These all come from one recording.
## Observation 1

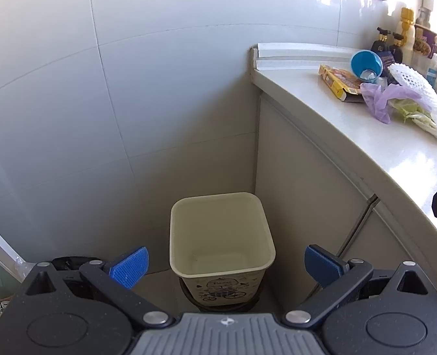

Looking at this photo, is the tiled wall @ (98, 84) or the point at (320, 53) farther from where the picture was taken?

The point at (320, 53), by depth.

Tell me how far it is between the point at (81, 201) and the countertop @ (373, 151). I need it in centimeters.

~65.6cm

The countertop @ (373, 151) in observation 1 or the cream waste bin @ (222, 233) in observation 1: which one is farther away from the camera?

The cream waste bin lies farther out.

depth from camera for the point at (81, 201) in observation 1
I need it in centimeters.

Roughly 55.8cm.

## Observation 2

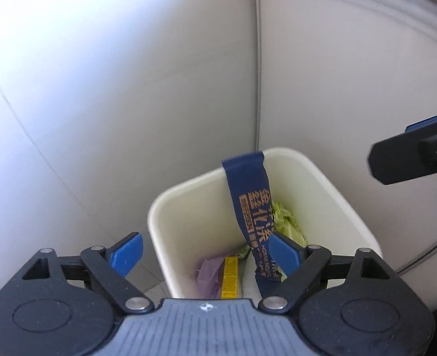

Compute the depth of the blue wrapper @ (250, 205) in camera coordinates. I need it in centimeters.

Depth: 27.8cm.

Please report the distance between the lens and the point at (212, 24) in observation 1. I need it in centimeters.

40.0cm or so.

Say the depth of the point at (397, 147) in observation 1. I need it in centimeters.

23.4cm or so.

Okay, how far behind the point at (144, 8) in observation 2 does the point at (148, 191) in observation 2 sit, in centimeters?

The point at (148, 191) in observation 2 is farther by 16.8cm.

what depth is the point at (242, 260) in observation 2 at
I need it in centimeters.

About 36.4cm.

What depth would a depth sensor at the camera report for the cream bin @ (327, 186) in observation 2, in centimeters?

Looks like 25.2cm.

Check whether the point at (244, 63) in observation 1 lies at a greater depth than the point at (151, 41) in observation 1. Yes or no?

yes

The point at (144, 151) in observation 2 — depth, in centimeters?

Roughly 30.1cm from the viewpoint.

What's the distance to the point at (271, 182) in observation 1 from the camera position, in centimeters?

It's 57.8cm away.

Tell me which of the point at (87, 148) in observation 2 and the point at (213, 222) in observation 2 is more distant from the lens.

The point at (213, 222) in observation 2 is the farther one.

